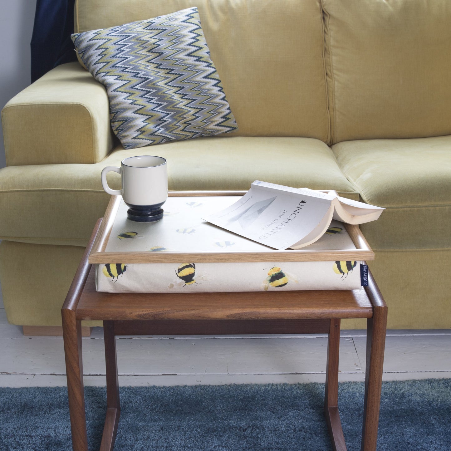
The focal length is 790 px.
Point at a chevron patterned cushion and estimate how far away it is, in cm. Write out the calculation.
Pixel: (158, 79)
Edges: (93, 30), (226, 131)
Span in the image = √((226 - 93)² + (131 - 30)²) = 167 px
Real span ≈ 41.2 cm
Distance from the camera = focal length · real span / span in the image = 790 · 41.2 / 167 = 194.9 cm
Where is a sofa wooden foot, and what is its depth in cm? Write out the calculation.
Pixel: (51, 330)
Edges: (22, 329), (91, 331)
Span in the image = √((91 - 22)² + (331 - 329)²) = 69 px
Real span ≈ 15.9 cm
Distance from the camera = focal length · real span / span in the image = 790 · 15.9 / 69 = 182.0 cm
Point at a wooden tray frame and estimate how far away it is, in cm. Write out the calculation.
Pixel: (221, 256)
Edges: (97, 238), (372, 252)
Span in the image = √((372 - 97)² + (252 - 238)²) = 275 px
Real span ≈ 40.8 cm
Distance from the camera = focal length · real span / span in the image = 790 · 40.8 / 275 = 117.2 cm
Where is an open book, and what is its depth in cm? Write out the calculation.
Pixel: (290, 214)
Edges: (202, 218), (383, 208)
Span in the image = √((383 - 202)² + (218 - 208)²) = 181 px
Real span ≈ 29.2 cm
Distance from the camera = focal length · real span / span in the image = 790 · 29.2 / 181 = 127.4 cm
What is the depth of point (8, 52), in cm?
244.1
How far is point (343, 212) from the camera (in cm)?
125.0
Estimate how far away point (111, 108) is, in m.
1.913
